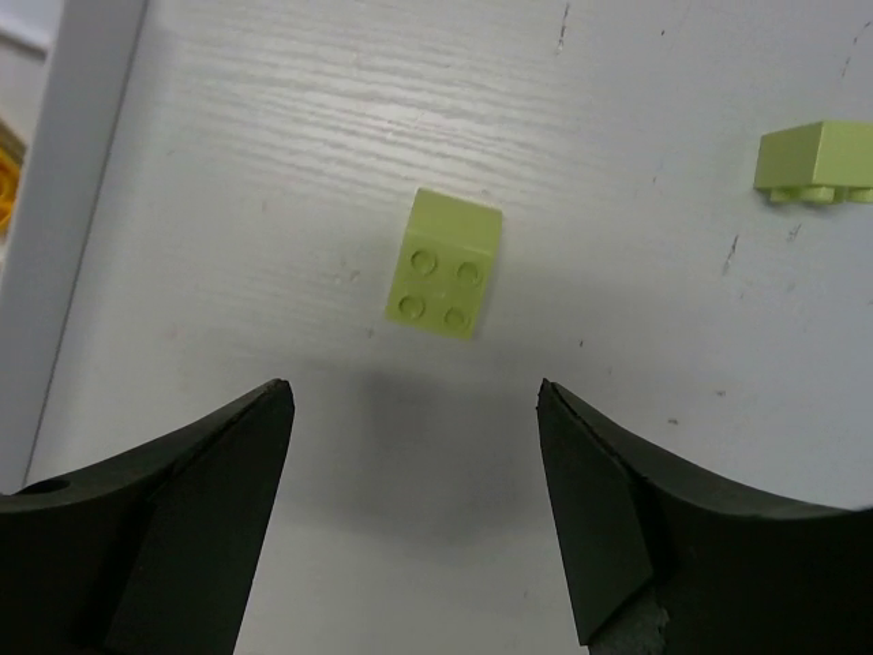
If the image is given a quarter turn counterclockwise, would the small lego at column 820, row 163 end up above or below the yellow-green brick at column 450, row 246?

Above

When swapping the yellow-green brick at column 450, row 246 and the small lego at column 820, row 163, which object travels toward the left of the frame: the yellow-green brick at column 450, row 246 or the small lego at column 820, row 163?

The small lego

